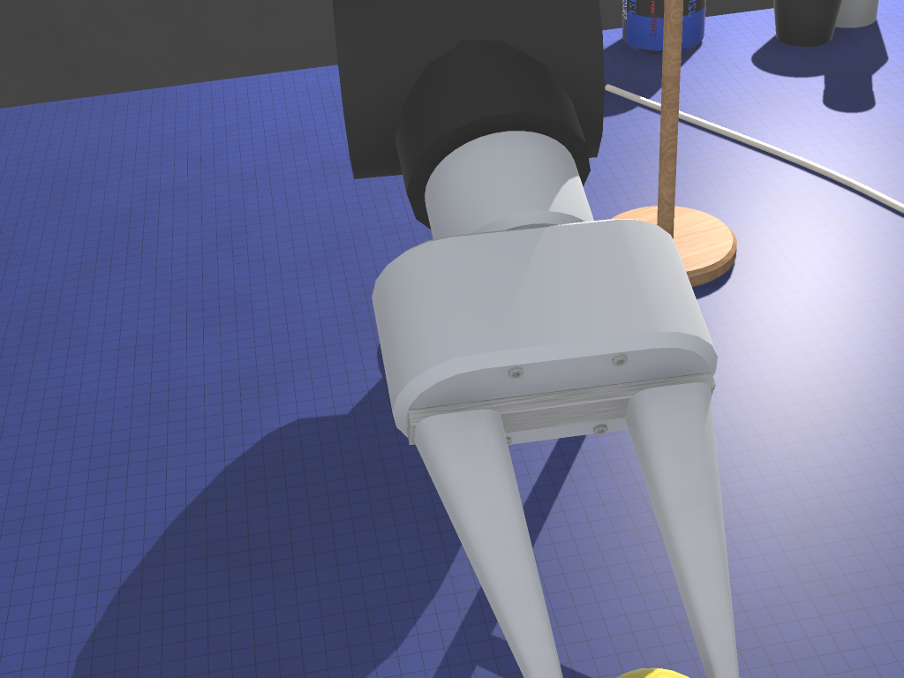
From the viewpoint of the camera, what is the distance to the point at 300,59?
158.2 centimetres

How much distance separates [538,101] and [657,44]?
2.608 feet

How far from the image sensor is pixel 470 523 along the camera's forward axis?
1.209 ft

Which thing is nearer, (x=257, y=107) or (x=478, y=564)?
(x=478, y=564)

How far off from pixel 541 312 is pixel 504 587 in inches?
3.51

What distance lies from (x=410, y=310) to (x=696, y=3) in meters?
0.877

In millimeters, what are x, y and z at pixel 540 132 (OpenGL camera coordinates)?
(32, 75, -445)

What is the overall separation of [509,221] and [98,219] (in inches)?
26.05

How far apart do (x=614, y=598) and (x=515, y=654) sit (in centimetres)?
28.0

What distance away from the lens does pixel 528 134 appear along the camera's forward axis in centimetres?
43.8

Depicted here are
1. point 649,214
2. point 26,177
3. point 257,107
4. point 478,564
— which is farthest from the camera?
point 257,107

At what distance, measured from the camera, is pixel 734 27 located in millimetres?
1249

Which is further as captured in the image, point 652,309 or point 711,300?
point 711,300

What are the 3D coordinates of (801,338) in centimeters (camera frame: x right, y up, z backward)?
(22.7, 0.0, -79.8)

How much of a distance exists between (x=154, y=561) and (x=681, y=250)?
42.6 cm

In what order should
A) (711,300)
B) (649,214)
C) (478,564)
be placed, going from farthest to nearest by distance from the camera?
1. (649,214)
2. (711,300)
3. (478,564)

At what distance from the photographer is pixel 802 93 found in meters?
1.109

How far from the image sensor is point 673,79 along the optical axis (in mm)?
811

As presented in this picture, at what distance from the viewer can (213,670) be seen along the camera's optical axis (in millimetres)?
602

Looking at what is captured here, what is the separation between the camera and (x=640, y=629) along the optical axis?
0.606 meters

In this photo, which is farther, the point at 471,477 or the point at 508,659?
the point at 508,659

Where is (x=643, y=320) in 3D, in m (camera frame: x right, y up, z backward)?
(0.061, 0.006, -0.392)

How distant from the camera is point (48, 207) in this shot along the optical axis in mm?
1022
